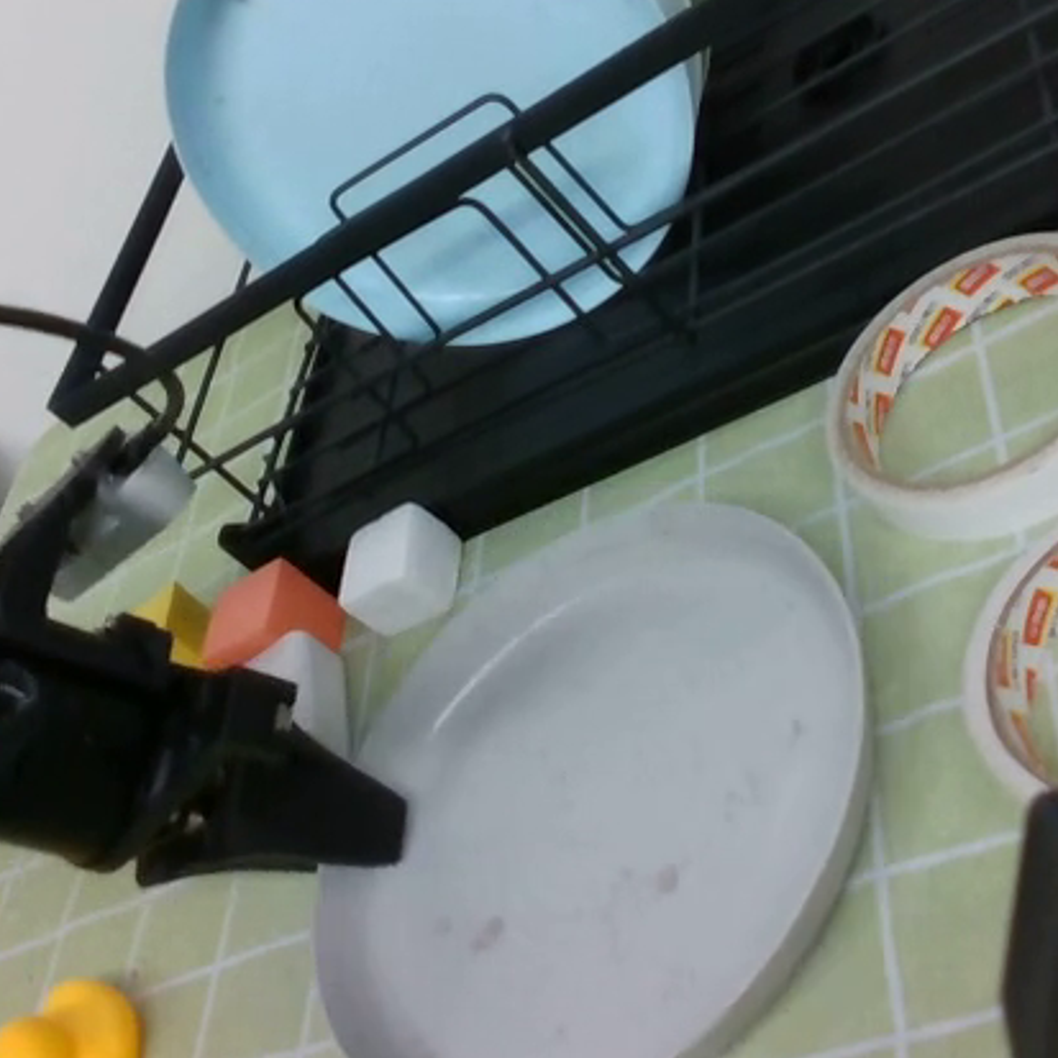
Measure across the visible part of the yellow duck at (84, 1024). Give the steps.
Physical span ≈ 4.0 cm
Edge pixels: (11, 1024), (139, 1024)
Apparent span = 139 - 11 = 128 px
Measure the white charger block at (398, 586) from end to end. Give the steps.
Physical span ≈ 4.8 cm
Edge pixels: (387, 636), (416, 506)
Apparent span = √((416 - 387)² + (636 - 506)²) = 133 px
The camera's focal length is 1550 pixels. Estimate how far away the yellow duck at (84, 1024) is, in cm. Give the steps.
Distance from the camera = focal length × physical span / apparent span = 1550 × 4.0 / 128 = 48.4 cm
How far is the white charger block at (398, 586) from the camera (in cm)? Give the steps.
Distance from the camera = focal length × physical span / apparent span = 1550 × 4.8 / 133 = 55.9 cm
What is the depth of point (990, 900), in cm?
35.4
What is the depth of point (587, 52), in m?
0.533
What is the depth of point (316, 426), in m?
0.658
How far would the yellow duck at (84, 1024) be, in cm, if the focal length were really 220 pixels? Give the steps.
Distance from the camera = focal length × physical span / apparent span = 220 × 4.0 / 128 = 6.9 cm
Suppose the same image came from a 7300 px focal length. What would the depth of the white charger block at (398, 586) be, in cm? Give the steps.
Distance from the camera = focal length × physical span / apparent span = 7300 × 4.8 / 133 = 263.5 cm
